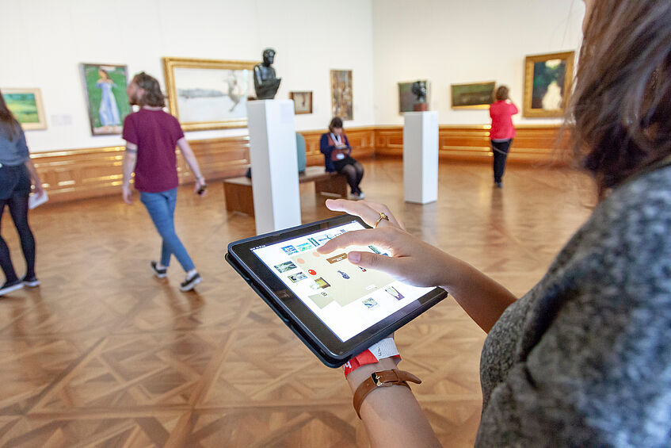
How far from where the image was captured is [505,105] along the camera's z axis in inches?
315

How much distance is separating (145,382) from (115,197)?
7292mm

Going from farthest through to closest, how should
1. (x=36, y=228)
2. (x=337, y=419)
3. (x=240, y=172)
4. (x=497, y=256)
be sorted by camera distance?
(x=240, y=172) → (x=36, y=228) → (x=497, y=256) → (x=337, y=419)

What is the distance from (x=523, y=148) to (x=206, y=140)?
8.07 metres

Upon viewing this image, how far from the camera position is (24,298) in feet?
13.1

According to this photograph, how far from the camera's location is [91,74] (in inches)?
334

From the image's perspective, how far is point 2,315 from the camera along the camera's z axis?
144 inches

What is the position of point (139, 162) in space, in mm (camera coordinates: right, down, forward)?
(-1659, -515, 3744)

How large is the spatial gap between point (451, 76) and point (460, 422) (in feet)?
39.1

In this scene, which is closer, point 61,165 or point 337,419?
point 337,419

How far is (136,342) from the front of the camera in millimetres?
3115

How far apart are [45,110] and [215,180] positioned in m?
3.70

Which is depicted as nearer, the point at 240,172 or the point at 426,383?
the point at 426,383

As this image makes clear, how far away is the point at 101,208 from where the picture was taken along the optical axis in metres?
7.85

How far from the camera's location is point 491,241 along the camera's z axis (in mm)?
5102

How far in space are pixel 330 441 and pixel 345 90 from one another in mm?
12473

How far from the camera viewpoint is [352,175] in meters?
7.73

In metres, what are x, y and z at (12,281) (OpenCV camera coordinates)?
(-3.02, 0.53, 4.14)

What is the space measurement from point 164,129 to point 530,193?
639cm

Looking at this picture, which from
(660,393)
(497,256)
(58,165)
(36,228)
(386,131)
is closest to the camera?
(660,393)

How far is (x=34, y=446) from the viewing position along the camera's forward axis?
215 centimetres

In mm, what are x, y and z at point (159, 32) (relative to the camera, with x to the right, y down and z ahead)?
(-3706, -4040, 9344)

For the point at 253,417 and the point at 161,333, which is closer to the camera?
the point at 253,417
